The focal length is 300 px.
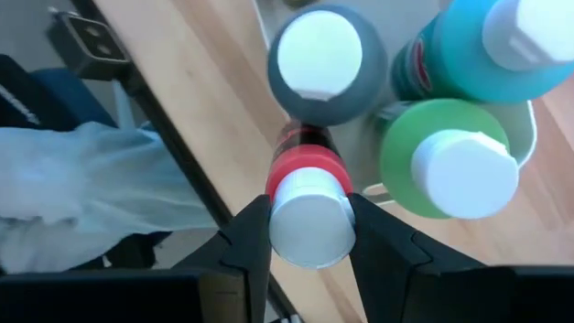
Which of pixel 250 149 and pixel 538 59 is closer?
pixel 538 59

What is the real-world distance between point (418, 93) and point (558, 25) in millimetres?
83

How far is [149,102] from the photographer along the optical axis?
0.291 m

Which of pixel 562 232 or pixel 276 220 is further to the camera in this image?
pixel 562 232

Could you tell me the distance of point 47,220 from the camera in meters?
0.460

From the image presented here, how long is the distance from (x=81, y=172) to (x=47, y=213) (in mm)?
87

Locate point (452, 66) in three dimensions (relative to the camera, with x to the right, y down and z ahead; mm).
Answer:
(62, -36, 110)

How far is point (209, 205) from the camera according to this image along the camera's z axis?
297mm

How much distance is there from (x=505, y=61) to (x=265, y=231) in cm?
9.3

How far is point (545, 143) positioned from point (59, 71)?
0.883m

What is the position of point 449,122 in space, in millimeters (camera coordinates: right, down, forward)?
(62, -15, 113)

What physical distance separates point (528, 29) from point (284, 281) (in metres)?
0.276

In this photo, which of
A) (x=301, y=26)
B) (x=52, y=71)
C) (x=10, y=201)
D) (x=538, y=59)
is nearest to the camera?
(x=538, y=59)

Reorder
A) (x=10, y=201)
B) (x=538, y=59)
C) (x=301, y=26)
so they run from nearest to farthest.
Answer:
(x=538, y=59) → (x=301, y=26) → (x=10, y=201)

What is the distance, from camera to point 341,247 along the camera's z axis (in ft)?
0.295

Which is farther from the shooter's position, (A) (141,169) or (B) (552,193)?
(A) (141,169)

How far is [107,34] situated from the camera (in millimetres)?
269

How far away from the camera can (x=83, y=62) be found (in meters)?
0.239

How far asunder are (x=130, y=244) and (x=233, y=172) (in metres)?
0.508

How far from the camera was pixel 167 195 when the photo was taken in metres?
0.497

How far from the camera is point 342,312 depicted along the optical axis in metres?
0.291

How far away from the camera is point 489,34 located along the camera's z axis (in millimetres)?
95

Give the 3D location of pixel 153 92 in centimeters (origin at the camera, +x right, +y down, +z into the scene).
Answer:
(-13.0, -6.7, 28.9)
